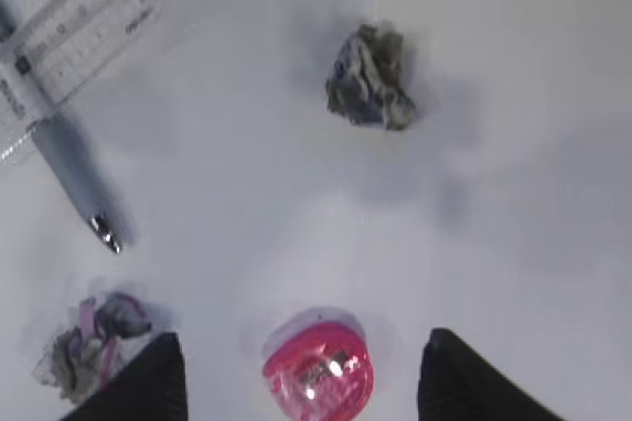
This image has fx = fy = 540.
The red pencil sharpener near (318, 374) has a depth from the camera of 209 millimeters.
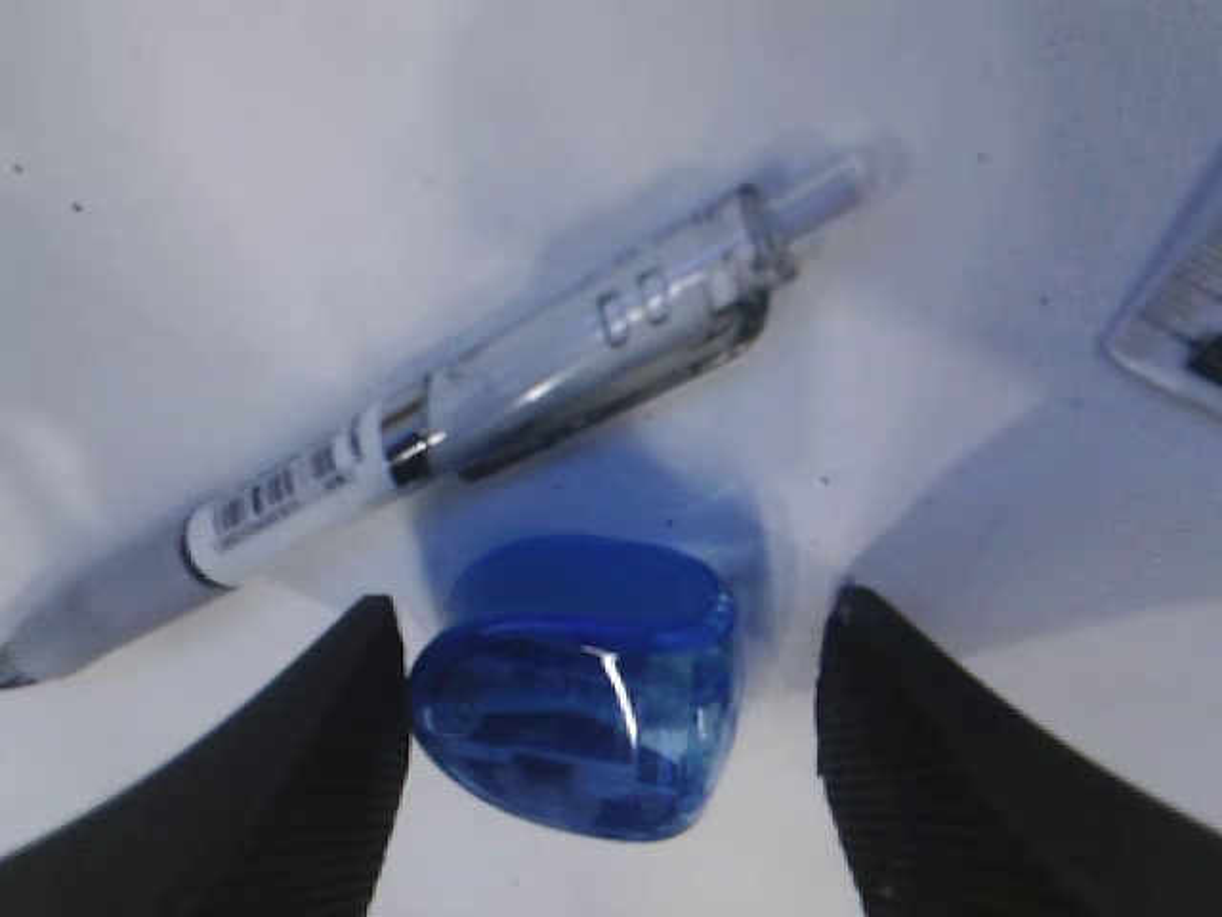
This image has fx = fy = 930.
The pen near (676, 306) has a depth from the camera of 95 millimeters.
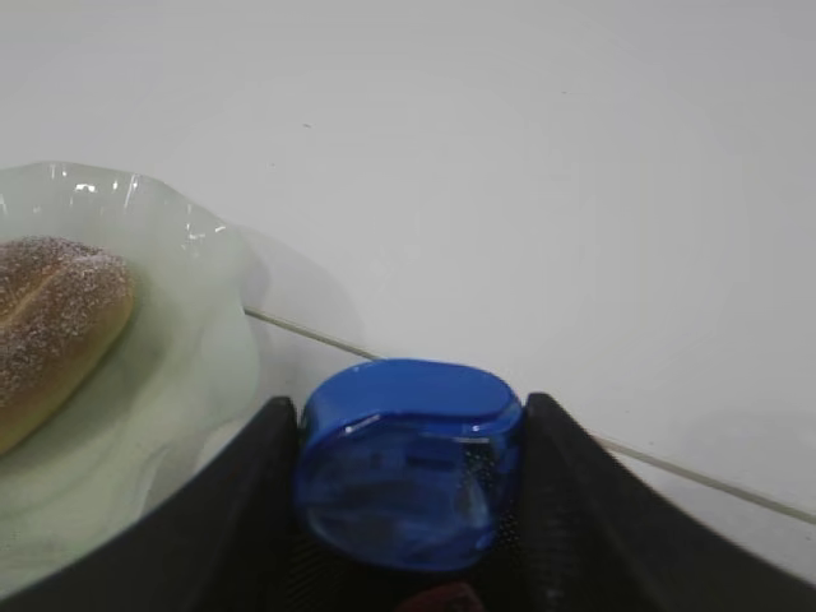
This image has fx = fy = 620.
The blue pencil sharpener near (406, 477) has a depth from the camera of 109 millimeters.
